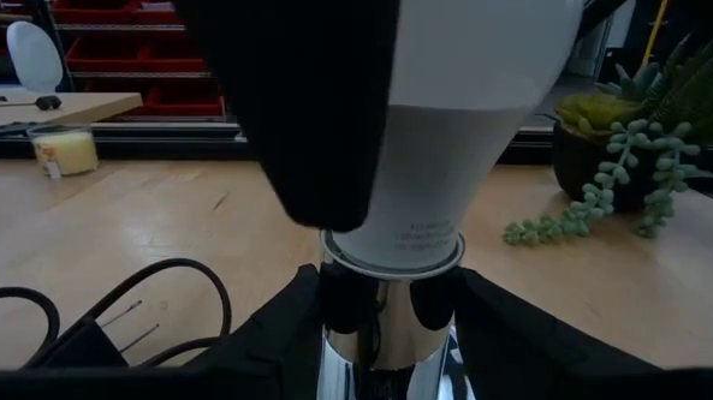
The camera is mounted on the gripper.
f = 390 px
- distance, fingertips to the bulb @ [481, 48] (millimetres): 69
